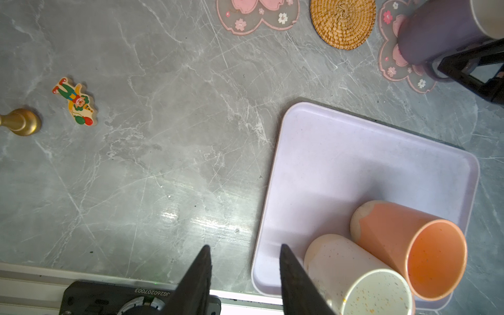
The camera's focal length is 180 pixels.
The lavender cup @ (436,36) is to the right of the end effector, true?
yes
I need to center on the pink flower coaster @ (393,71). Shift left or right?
right
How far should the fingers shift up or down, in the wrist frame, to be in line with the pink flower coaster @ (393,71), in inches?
2.8in up
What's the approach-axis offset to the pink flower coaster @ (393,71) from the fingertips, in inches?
10.0in
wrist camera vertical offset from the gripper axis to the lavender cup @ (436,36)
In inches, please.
4.5in up
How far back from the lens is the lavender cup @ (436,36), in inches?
9.4in
